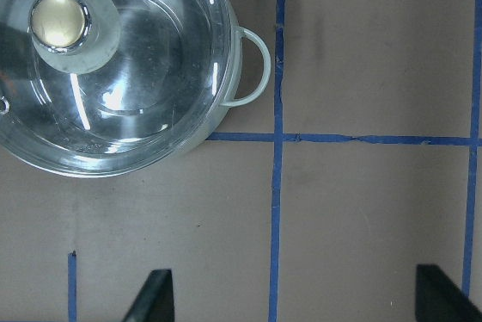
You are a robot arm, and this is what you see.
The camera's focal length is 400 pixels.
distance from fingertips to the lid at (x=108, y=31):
0.23 m
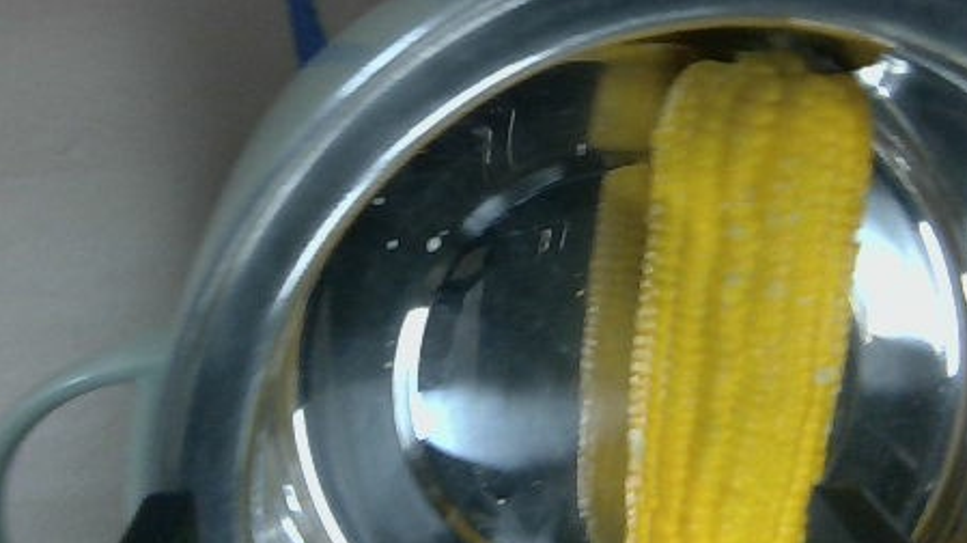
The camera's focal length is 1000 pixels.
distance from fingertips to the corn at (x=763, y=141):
0.10 m
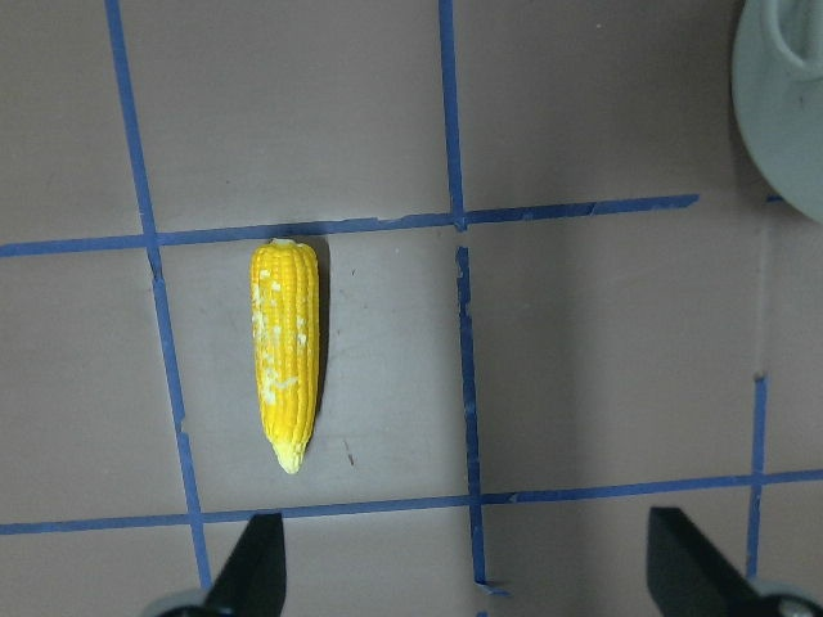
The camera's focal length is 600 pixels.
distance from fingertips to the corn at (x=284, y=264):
0.29 m
